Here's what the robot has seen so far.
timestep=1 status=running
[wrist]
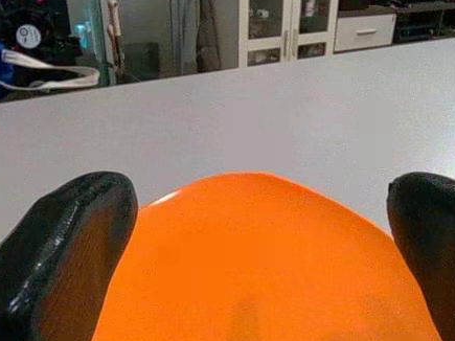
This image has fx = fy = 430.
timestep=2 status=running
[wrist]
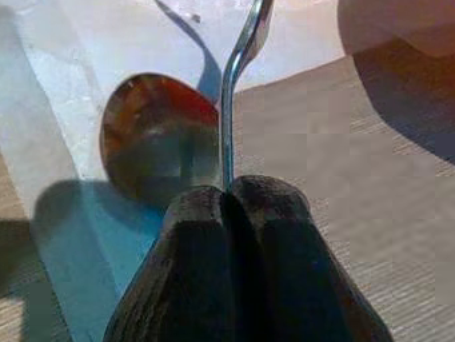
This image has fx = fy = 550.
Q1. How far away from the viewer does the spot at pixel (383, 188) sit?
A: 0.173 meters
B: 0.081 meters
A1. A: 0.173 meters

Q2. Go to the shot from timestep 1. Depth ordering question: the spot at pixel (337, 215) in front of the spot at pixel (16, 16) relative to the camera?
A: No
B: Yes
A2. B: Yes

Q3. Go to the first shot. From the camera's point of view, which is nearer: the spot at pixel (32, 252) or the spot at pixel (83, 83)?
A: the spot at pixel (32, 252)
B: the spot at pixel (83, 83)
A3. A: the spot at pixel (32, 252)

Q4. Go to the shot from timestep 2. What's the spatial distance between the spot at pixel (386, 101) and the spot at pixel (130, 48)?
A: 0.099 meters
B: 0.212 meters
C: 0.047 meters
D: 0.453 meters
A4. A: 0.099 meters

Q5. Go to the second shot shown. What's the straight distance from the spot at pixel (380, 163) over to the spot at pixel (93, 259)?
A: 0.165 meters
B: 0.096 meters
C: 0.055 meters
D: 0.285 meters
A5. B: 0.096 meters

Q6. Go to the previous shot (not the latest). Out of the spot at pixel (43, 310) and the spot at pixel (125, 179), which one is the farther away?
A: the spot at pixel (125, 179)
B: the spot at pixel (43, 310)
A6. A: the spot at pixel (125, 179)

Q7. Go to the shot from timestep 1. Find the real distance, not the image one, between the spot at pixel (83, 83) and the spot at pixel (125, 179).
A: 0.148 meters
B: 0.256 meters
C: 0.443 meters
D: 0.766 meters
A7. D: 0.766 meters

